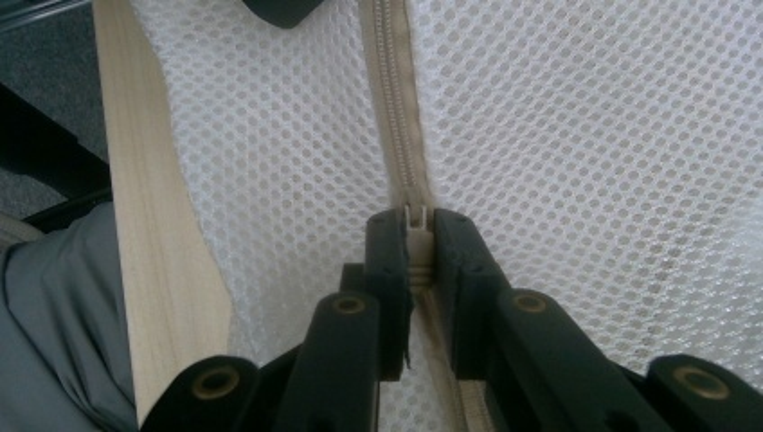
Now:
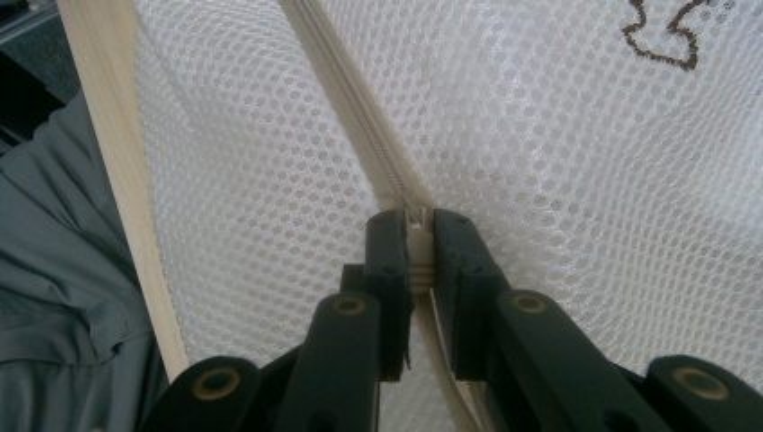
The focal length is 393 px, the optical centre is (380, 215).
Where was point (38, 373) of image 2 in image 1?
out of view
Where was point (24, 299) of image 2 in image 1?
out of view
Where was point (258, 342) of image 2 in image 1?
out of view
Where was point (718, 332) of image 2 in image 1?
out of view
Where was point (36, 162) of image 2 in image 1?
[50, 301]
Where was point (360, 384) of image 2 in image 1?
on the gripper
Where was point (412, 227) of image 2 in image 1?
moved
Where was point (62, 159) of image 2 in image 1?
[81, 303]
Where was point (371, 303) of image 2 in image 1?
on the gripper
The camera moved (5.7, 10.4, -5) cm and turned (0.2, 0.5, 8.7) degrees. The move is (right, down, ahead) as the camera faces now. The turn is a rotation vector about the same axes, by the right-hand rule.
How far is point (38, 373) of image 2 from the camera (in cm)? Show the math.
In image 1: out of view, so can't triangulate
Estimated depth ≈ 21.2 cm
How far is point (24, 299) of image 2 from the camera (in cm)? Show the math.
In image 1: out of view, so can't triangulate
Estimated depth ≈ 23.0 cm
